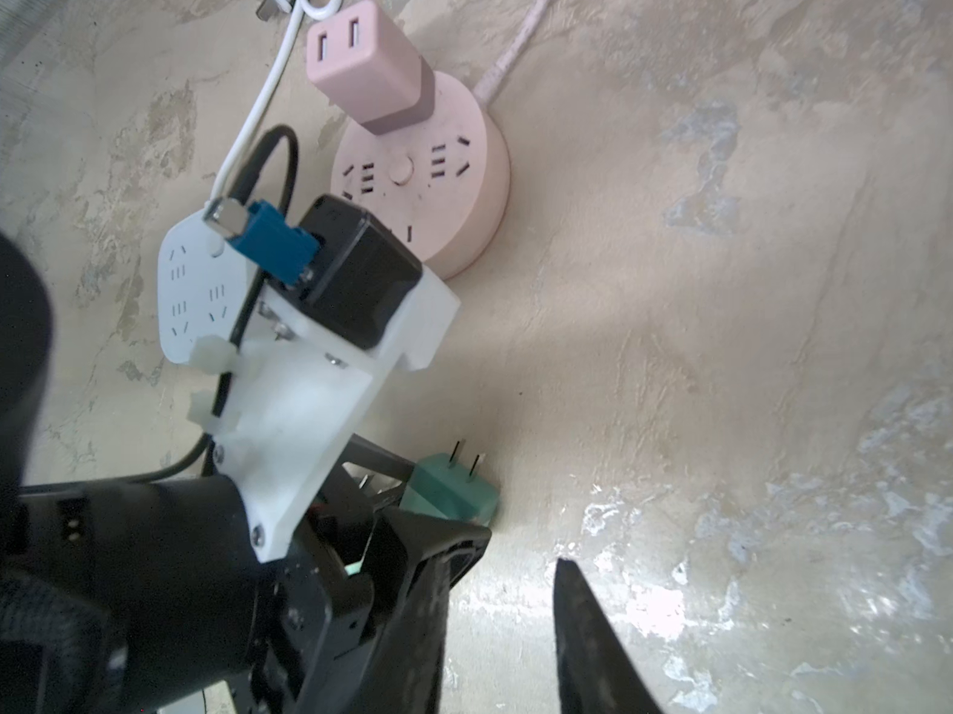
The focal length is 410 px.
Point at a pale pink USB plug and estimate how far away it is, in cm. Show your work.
Position in the image: (369, 70)
Opposite edges: (334, 103), (408, 39)
Apparent span = sqrt((408 - 334)**2 + (103 - 39)**2) = 98 px
True span ~ 4.4 cm
Distance = focal length * true span / apparent span = 410 * 4.4 / 98 = 18.4 cm
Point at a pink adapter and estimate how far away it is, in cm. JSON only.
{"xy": [421, 161], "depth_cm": 21.0}
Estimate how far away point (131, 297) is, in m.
0.371
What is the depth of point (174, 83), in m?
0.365
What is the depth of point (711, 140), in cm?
18.3
